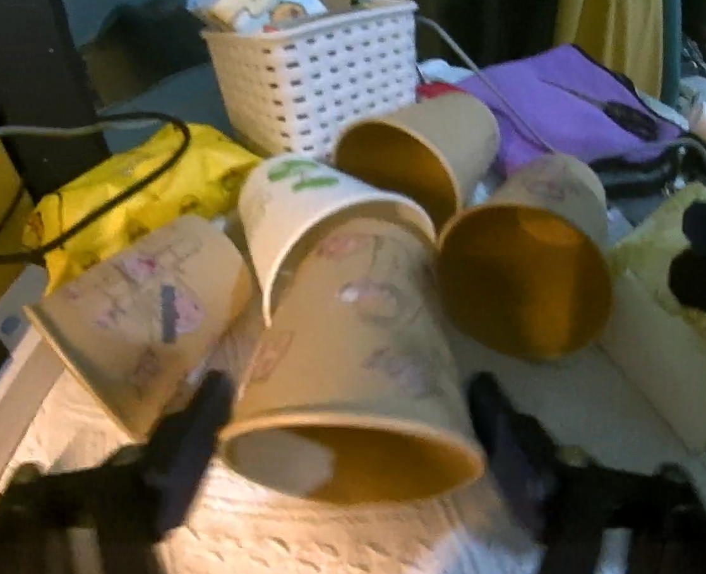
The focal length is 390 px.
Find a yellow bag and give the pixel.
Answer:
[147,186]

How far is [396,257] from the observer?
11.7 centimetres

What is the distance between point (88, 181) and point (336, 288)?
15.8 centimetres

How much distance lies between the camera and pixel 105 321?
11.1cm

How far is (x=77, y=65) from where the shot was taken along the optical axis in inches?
6.88

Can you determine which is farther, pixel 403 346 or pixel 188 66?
pixel 188 66

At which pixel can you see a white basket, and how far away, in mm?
(323,67), 166 mm

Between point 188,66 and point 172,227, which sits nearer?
point 172,227

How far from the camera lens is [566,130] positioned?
22.6cm

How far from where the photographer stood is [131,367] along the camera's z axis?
0.11 m

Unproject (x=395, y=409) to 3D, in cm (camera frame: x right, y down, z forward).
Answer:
(0.8, 2.4, 7.2)

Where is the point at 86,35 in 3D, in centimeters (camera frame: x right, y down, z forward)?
(-19.9, -18.8, 19.1)

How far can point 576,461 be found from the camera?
0.07 m

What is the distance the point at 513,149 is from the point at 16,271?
33.0cm

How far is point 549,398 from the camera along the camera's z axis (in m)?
0.14

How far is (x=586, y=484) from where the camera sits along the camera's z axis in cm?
6.3

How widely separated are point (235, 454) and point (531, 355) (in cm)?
12.2

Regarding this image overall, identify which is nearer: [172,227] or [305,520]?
[305,520]

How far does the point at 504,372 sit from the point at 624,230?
12.9 cm
